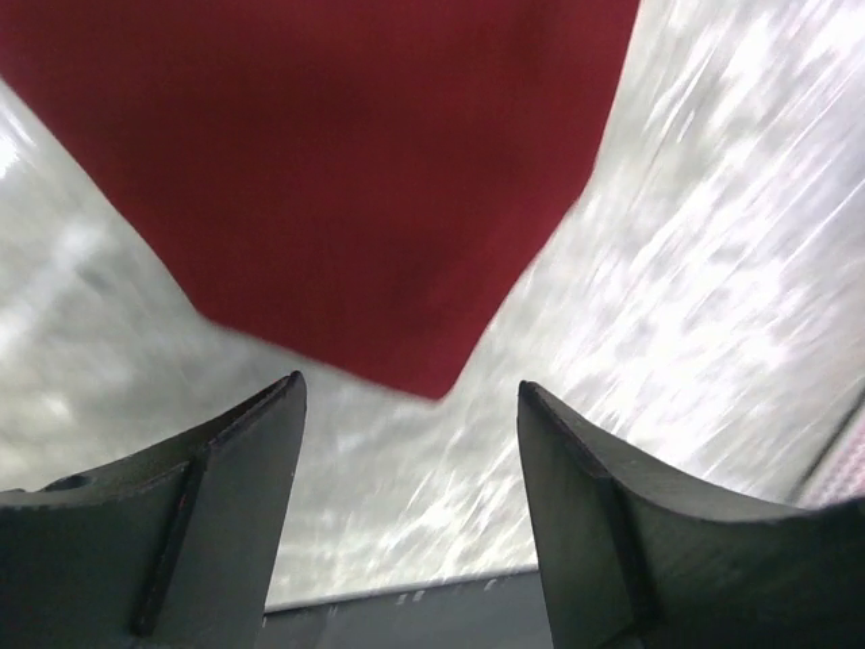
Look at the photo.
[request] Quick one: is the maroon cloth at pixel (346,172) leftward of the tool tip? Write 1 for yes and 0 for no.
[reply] 1
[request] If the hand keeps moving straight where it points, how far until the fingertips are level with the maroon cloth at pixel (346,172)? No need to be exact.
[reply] 5cm
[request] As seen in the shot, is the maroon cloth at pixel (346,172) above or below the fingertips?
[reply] above
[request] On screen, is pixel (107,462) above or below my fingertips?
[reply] below
